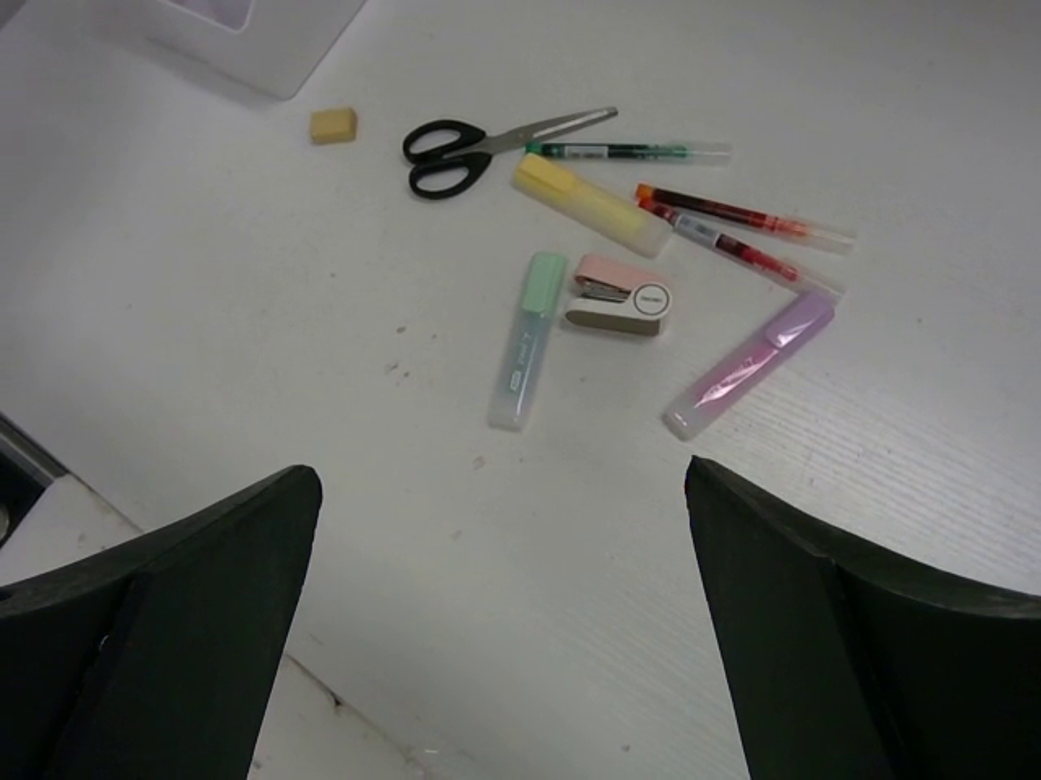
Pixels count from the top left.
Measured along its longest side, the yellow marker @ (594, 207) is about 113 mm.
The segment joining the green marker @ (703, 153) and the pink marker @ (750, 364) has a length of 157 mm.
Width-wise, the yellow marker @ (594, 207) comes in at 25 mm.
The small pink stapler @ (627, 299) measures 56 mm across.
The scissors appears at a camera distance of 461 mm.
